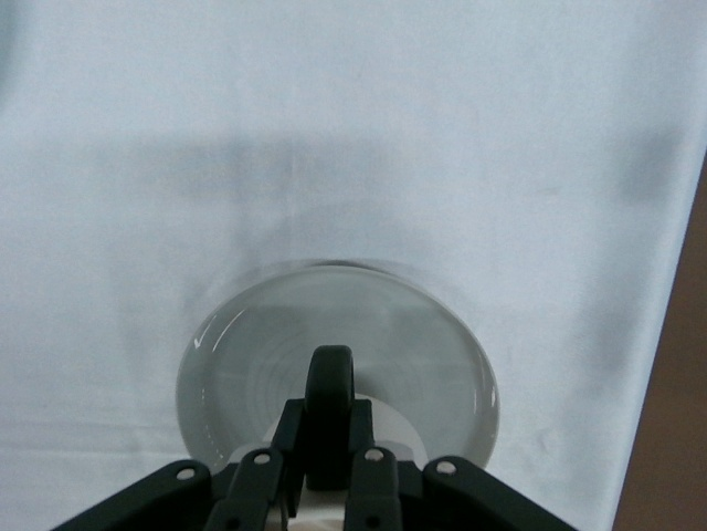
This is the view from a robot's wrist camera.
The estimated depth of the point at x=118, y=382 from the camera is 26.3cm.
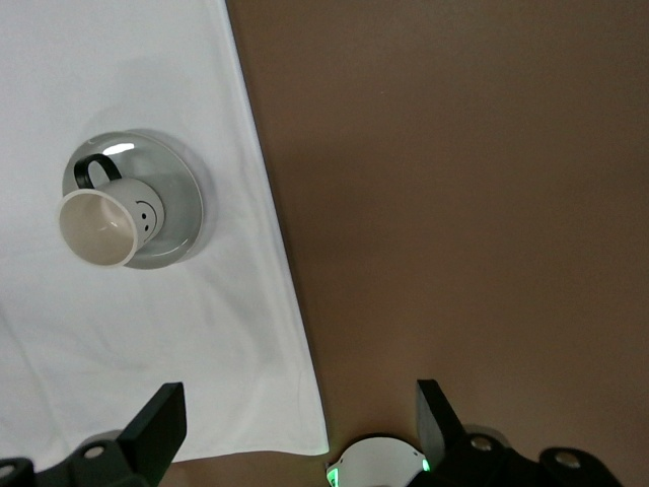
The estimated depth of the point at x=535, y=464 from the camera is 10.2cm.
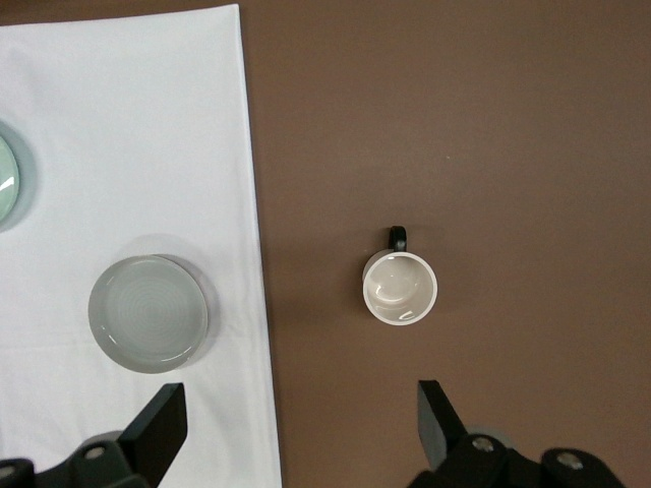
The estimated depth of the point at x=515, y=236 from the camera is 57.3cm.
